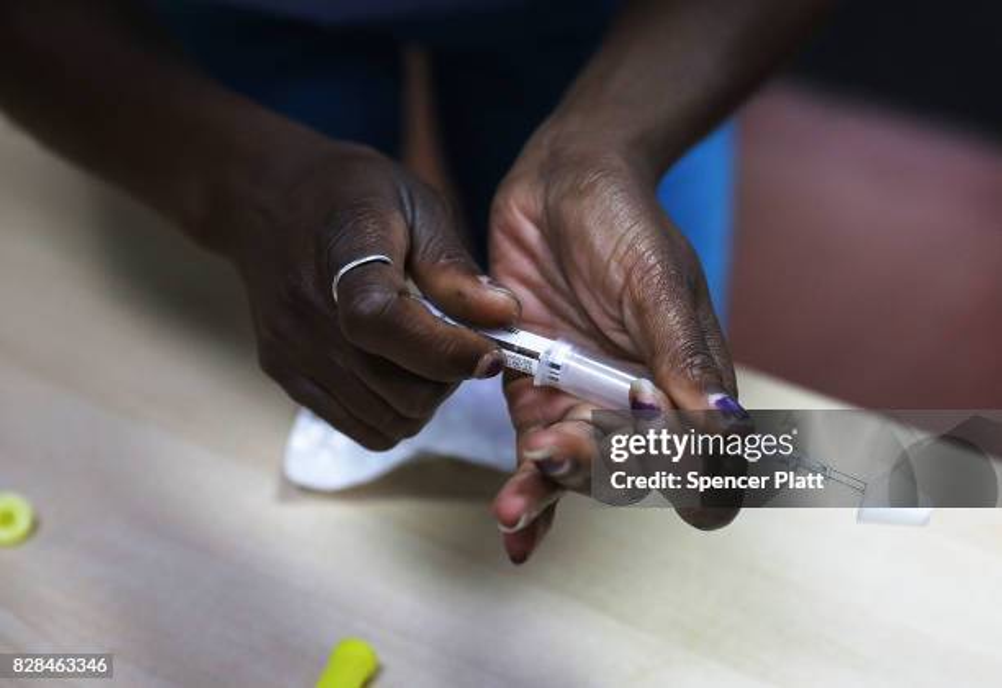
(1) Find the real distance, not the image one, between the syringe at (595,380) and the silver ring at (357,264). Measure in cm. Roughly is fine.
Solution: Close to 8 cm.
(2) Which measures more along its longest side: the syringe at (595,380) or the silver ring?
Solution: The syringe is physically larger.
